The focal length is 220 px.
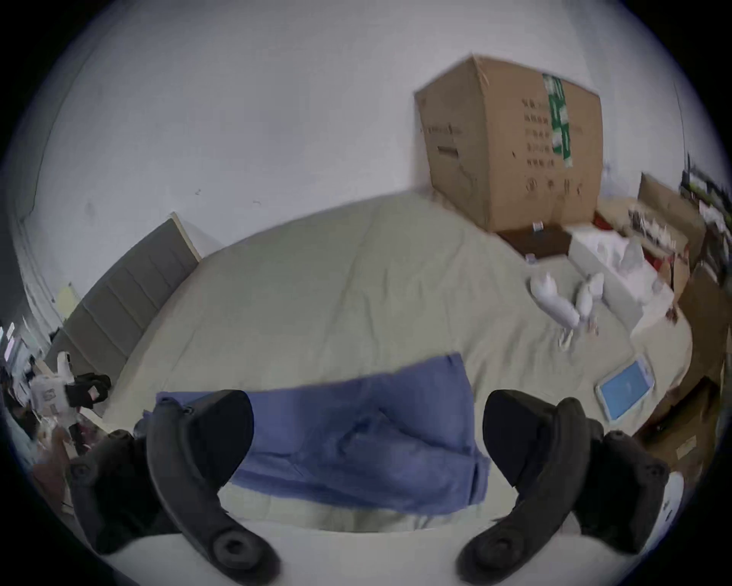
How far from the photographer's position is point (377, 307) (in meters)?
0.436

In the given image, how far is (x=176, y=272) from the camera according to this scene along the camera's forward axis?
3.112 ft

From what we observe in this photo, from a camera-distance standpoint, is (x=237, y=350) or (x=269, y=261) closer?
(x=237, y=350)

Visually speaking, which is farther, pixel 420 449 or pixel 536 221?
pixel 536 221

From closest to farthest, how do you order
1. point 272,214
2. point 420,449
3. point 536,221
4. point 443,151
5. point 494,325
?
point 420,449, point 494,325, point 536,221, point 443,151, point 272,214

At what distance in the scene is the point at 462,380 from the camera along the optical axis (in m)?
0.263

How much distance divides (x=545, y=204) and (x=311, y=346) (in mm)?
763

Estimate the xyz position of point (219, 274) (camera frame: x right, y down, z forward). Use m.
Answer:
(-0.657, -0.086, 0.830)

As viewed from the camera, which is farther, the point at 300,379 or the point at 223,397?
the point at 300,379

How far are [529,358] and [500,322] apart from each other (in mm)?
87

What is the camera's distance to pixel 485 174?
0.472m

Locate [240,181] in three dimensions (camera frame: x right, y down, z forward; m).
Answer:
(-0.673, -0.599, 0.939)

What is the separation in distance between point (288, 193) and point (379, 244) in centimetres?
69.9

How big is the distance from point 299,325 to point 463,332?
1.071ft

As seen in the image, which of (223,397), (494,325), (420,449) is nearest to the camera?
(223,397)

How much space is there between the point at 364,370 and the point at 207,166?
1301mm

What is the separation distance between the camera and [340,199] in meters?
1.060

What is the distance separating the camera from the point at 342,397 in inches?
11.41

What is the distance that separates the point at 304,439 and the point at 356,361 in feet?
0.497

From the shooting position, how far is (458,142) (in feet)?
1.801

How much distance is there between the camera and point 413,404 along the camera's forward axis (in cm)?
25.5

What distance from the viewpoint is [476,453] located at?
191 millimetres

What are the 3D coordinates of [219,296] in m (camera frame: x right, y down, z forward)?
(-0.520, 0.012, 0.658)
